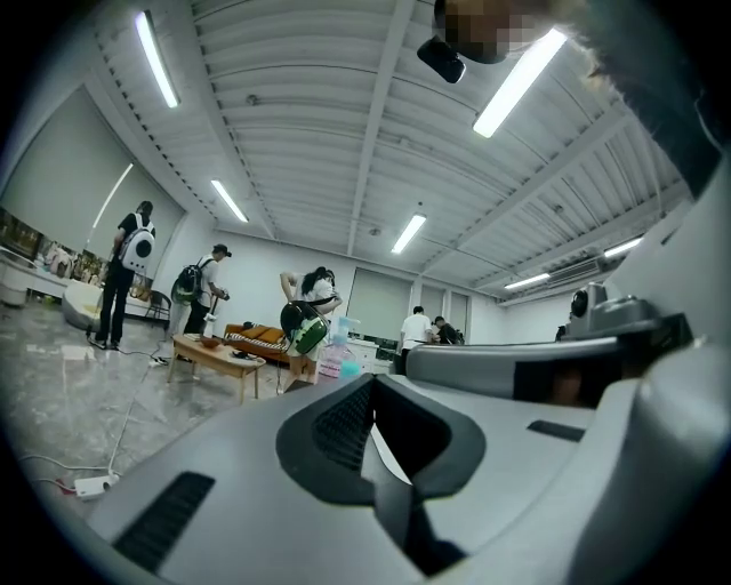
Can you tell how far the point at (411,234) is from the camera, in meters?
2.6
Need to know if the point at (259,213) is further from the camera than the point at (362,320).
No.
Looking at this photo, what's the depth of the point at (237,302), in meters?
3.4
What's the depth of the point at (328,201) in this frame, in meters?
2.6
Depth reading at the point at (424,328), in meters?
3.0
